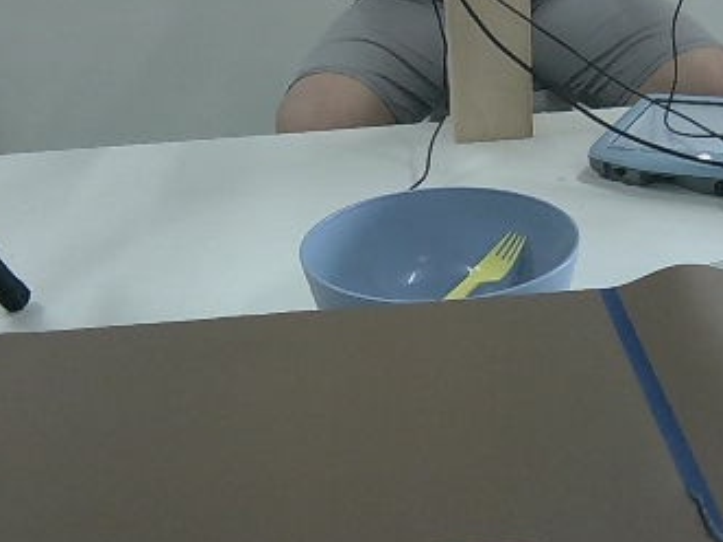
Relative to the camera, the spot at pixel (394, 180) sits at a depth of 1.15m.
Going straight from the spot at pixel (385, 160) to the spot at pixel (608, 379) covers 0.65m.
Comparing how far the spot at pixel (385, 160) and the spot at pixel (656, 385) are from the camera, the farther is the spot at pixel (385, 160).
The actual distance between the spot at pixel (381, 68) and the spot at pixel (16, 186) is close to 0.46m.
